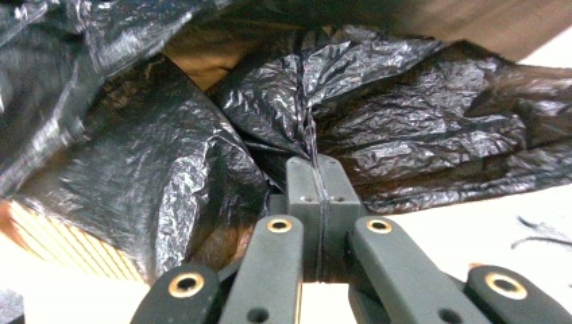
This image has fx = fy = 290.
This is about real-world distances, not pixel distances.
range the spot at column 401, row 282 to the spot at column 383, row 255: 0.8 centimetres.
distance between the spot at column 205, row 278 and the spot at column 511, row 278: 5.7 centimetres.
foreground pick, the spot at column 401, row 282 vs the spot at column 343, row 211: The spot at column 401, row 282.
farther one between the spot at column 329, row 215 and the spot at column 166, row 294: The spot at column 329, row 215.
